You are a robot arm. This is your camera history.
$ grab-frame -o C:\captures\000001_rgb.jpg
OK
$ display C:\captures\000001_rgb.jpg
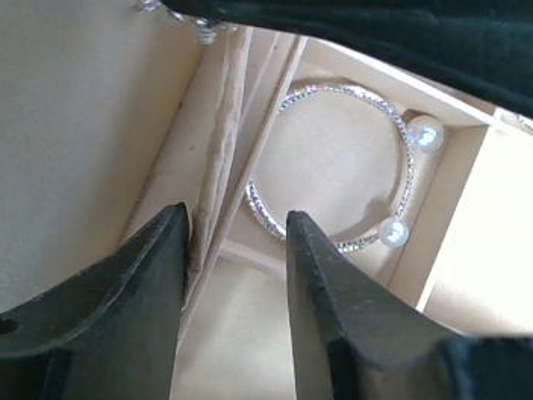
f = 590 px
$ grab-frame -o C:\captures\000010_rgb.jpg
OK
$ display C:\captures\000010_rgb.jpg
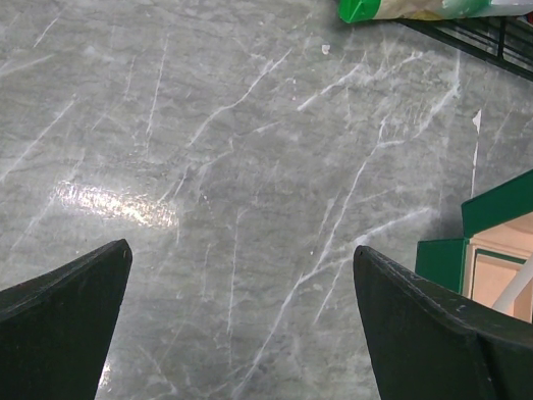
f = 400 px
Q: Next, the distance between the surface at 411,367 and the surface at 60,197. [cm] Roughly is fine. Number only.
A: 28
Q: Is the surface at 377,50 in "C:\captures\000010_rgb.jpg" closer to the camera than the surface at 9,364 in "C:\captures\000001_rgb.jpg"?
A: no
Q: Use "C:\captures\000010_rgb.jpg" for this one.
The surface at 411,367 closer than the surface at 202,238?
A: yes
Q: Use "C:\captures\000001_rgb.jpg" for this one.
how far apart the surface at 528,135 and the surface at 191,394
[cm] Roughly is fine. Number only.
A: 17
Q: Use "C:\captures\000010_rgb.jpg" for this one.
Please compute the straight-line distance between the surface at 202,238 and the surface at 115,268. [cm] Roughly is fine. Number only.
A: 18
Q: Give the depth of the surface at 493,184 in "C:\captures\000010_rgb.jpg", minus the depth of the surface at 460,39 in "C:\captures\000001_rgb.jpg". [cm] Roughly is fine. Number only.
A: 33
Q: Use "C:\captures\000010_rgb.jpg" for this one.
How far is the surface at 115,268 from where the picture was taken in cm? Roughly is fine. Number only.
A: 14
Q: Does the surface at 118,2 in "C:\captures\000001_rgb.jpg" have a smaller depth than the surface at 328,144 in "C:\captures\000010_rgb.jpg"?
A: yes
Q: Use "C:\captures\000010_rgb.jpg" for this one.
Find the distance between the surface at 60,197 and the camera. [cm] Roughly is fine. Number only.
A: 29
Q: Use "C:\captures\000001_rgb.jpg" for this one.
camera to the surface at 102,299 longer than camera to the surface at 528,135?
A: no
